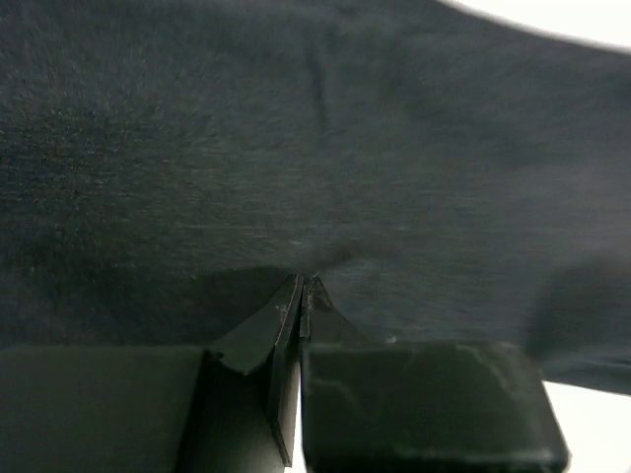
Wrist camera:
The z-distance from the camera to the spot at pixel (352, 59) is 16.9 cm.
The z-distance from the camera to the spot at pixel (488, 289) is 18.3 cm.
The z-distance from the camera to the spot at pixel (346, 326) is 9.4 cm.
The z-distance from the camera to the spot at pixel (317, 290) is 12.4 cm.
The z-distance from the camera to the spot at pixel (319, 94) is 16.7 cm.
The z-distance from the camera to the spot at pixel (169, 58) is 14.9 cm.
